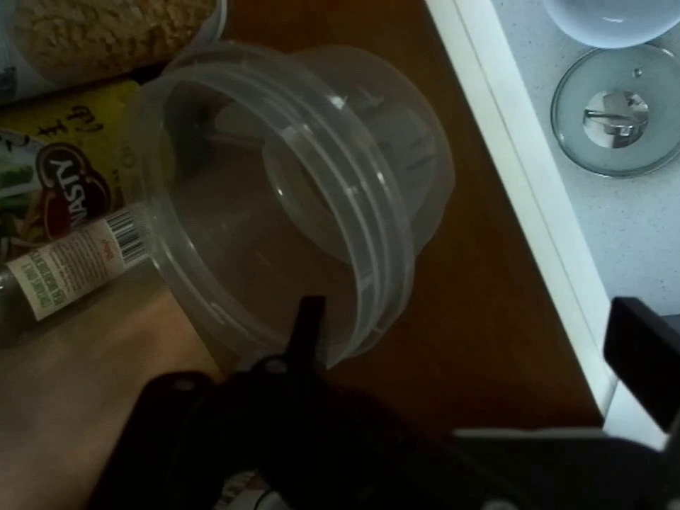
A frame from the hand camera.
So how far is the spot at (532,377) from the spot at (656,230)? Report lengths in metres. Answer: About 0.587 metres.
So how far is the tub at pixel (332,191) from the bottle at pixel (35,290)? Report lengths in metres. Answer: About 0.192 metres.
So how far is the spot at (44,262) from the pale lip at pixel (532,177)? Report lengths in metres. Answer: About 0.230 metres.
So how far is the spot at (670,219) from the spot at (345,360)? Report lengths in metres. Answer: About 0.584 metres.
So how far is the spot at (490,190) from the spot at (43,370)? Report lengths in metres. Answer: About 0.286 metres.
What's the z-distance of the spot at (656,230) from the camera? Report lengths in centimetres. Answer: About 69.0 centimetres.
